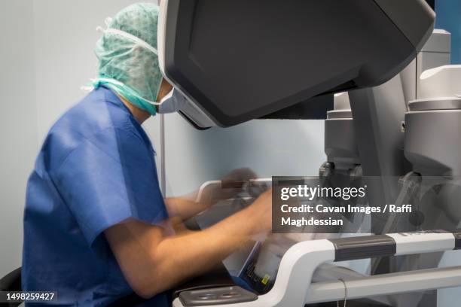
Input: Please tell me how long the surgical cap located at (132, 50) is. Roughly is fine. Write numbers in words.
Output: twenty-five centimetres
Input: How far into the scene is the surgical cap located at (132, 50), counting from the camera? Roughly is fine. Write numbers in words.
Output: one hundred twenty-nine centimetres
